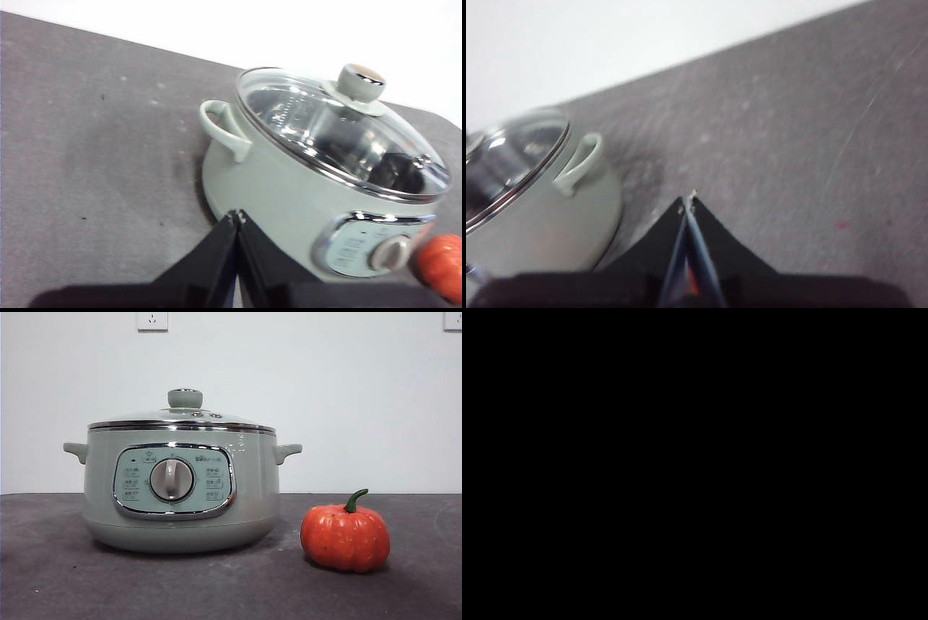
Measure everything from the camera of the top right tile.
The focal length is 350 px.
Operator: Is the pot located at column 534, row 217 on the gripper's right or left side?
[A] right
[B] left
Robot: B
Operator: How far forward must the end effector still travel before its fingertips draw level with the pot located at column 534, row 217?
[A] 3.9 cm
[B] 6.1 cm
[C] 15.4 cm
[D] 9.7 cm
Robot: C
